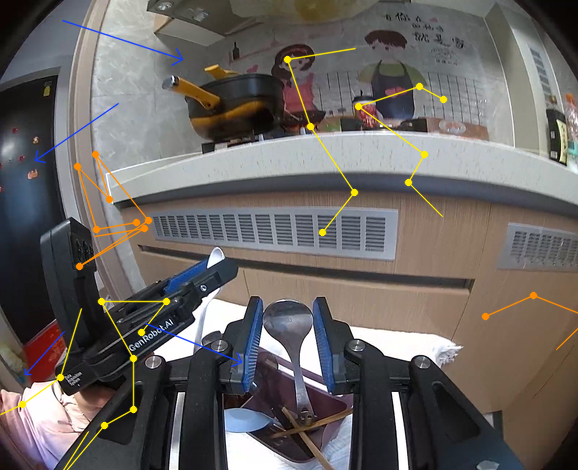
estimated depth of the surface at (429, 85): 536mm
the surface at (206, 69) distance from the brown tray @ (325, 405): 732mm
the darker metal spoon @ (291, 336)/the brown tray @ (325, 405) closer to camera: The darker metal spoon
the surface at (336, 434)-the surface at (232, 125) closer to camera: The surface at (336, 434)
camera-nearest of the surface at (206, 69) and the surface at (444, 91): The surface at (206, 69)
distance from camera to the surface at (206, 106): 455mm
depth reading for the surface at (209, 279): 162mm
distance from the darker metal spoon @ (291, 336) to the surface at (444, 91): 941mm
